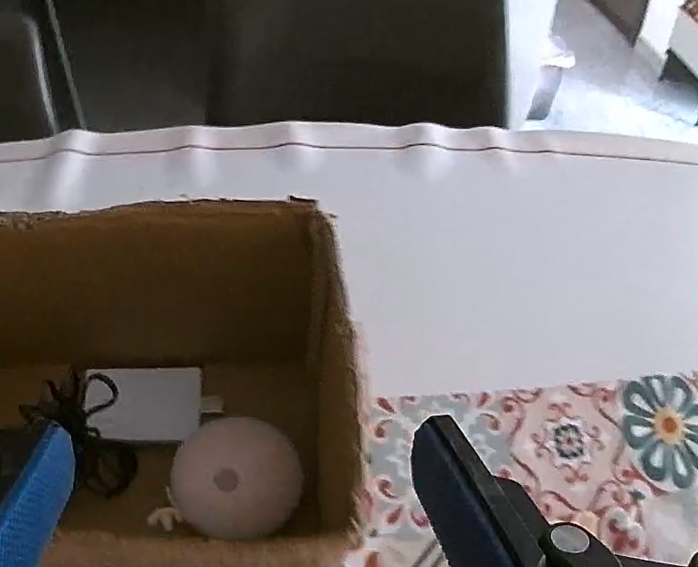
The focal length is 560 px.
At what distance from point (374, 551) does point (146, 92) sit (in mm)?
1865

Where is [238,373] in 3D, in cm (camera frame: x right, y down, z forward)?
(-6.8, 5.7, 34.3)

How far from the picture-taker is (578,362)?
1.279 feet

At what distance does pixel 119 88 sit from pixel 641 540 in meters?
2.022

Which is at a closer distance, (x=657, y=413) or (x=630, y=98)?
(x=657, y=413)

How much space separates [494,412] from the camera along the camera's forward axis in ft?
1.181

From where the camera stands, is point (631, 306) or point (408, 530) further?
point (631, 306)

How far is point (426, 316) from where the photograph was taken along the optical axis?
405 mm

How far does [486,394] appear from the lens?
368 mm

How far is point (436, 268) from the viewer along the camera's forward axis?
435 mm

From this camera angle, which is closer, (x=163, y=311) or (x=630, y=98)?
(x=163, y=311)

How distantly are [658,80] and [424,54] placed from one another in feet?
7.453

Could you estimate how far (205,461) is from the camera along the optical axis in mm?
275

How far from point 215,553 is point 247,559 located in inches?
0.47

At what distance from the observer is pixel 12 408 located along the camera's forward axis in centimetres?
31.1

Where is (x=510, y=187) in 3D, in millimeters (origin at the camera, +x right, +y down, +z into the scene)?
(152, -87, 504)

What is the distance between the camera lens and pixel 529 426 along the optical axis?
0.354 meters

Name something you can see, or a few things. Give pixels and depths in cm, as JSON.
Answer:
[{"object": "patterned cloth", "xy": [643, 472], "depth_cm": 33.6}]
